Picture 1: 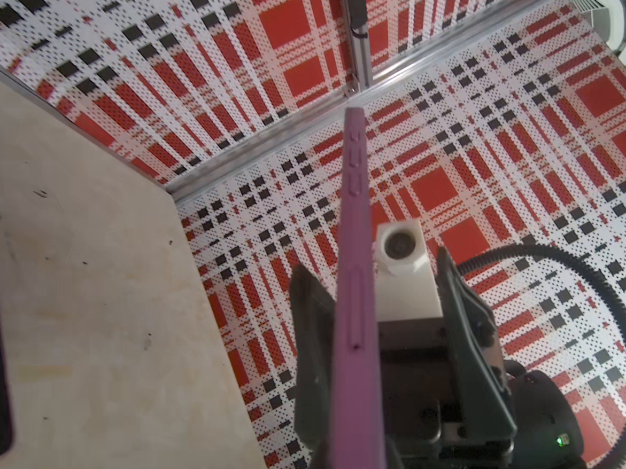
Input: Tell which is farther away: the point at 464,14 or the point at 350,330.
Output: point at 464,14
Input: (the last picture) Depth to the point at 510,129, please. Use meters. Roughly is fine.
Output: 0.69
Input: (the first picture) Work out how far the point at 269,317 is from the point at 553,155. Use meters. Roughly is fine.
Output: 0.62
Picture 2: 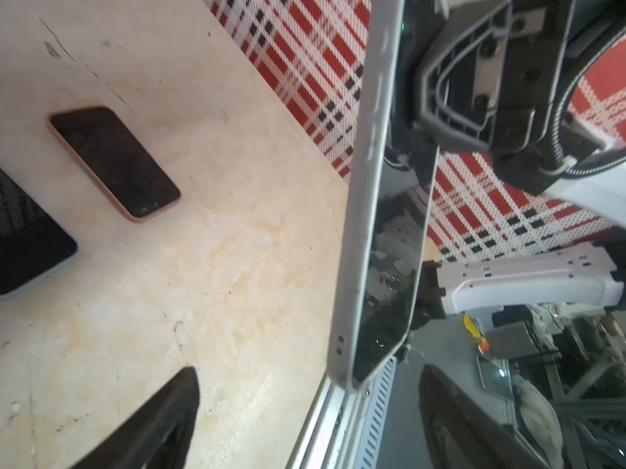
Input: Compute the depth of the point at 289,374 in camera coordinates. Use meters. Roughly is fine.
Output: 0.36
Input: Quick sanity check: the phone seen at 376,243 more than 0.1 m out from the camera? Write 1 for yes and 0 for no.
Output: 0
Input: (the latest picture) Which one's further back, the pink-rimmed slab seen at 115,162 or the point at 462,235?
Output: point at 462,235
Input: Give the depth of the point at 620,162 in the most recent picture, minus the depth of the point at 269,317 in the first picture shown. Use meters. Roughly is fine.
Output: -0.50
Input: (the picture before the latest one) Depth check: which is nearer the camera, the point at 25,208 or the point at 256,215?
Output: point at 25,208
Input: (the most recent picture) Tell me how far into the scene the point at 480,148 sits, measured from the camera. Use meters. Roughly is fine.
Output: 0.14
